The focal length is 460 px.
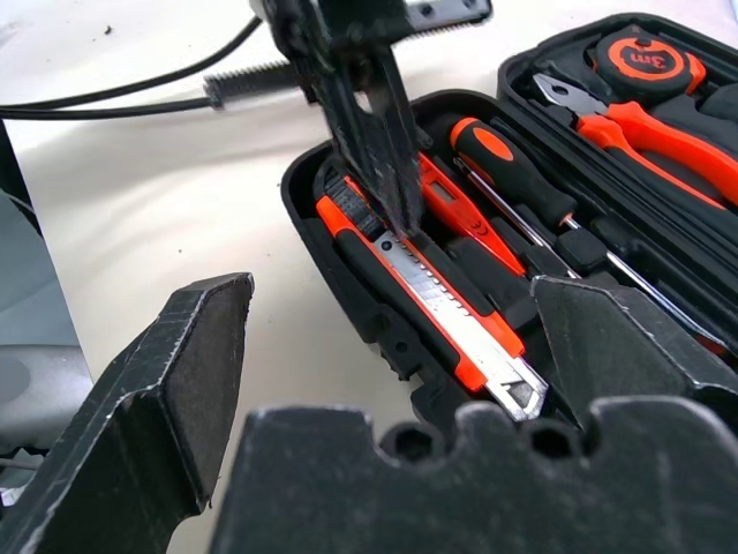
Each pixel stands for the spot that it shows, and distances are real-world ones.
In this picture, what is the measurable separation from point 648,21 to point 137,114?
1.133 feet

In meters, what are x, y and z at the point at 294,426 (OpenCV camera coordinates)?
(-0.008, 0.017, 0.052)

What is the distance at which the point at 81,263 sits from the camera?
24.6cm

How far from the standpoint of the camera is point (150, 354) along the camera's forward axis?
0.06m

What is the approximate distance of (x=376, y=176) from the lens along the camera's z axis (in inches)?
7.28

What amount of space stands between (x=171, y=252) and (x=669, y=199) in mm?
252

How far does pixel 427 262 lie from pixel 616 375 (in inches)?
5.42

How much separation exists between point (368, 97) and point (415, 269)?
0.247 feet

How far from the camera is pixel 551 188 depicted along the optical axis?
232 millimetres

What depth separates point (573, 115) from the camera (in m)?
0.26

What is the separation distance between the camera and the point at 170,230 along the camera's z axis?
0.840 feet

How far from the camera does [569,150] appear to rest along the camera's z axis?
24.2cm

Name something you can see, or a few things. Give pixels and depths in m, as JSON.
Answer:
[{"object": "orange tape measure", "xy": [647, 55], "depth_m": 0.281}]

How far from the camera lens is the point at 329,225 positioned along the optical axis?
0.23 meters

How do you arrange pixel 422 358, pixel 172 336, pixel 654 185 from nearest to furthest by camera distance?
pixel 172 336
pixel 422 358
pixel 654 185

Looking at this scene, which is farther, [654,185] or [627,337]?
[654,185]

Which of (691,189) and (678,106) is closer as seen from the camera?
(691,189)

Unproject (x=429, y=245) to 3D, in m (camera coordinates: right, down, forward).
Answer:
(0.031, -0.013, 0.213)
